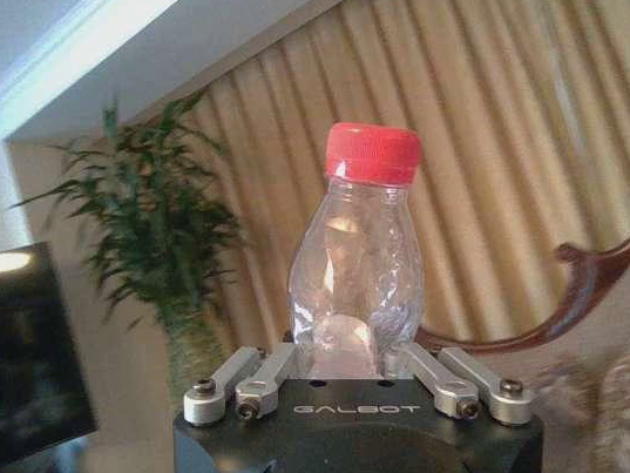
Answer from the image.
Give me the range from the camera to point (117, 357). Roughly 2.6 m
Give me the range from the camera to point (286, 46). Roughly 2.4 m
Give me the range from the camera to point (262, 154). Roughly 2.5 m
